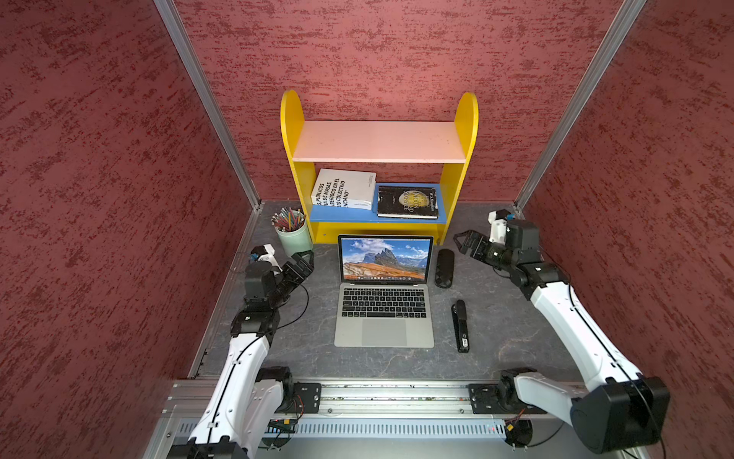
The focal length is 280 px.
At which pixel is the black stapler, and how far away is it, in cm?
(463, 342), 82.1 cm
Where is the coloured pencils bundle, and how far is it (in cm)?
(288, 219), 96.8 cm
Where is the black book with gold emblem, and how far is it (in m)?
(407, 202), 1.009 m
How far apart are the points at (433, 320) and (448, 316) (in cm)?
5.4
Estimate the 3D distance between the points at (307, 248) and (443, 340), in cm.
57.3
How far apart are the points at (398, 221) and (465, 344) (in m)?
0.442
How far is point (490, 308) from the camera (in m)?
0.924
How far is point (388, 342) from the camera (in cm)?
84.1
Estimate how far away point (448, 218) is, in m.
0.964
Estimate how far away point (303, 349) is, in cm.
84.0
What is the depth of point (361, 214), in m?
0.993
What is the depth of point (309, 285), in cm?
97.6
